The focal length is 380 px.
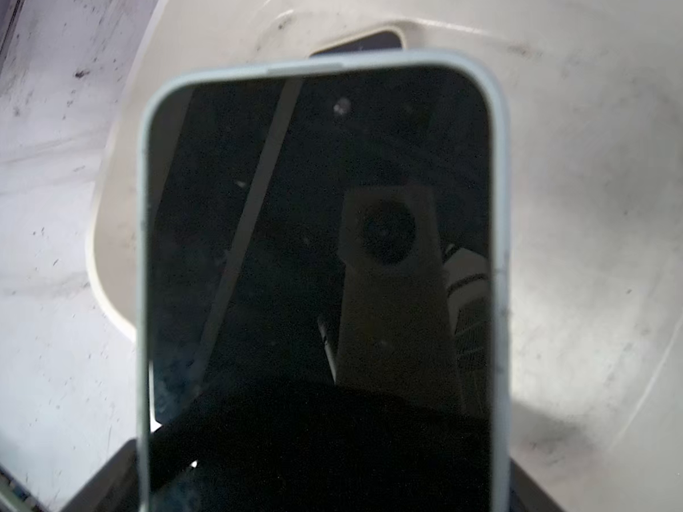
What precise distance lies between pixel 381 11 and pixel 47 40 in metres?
0.371

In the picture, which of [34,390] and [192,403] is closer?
[192,403]

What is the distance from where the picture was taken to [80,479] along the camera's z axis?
0.330 meters

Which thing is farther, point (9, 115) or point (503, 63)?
point (9, 115)

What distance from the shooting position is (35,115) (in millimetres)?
380

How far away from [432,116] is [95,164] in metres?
0.385

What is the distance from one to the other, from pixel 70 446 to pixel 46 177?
248 millimetres

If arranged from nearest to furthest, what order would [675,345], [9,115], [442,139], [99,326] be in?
[442,139], [675,345], [99,326], [9,115]

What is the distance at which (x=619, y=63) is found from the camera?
243 millimetres

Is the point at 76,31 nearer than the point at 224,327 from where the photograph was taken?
No

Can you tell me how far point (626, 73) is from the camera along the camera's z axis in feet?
0.793

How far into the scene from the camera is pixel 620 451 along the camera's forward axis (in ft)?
0.748

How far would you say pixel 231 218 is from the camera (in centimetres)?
7.6

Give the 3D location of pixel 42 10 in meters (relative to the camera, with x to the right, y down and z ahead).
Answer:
(-0.336, -0.257, 0.388)

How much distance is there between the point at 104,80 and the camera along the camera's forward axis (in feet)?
1.166

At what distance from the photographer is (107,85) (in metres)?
0.354

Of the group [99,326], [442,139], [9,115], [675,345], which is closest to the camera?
[442,139]

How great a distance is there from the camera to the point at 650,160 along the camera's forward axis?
237mm

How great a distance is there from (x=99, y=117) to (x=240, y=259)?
37.7 centimetres

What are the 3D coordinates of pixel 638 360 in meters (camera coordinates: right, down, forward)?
(0.163, 0.054, 0.234)

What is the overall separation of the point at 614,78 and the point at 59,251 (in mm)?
467

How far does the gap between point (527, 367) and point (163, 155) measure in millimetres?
239

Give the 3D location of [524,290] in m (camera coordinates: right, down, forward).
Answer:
(0.110, 0.019, 0.248)
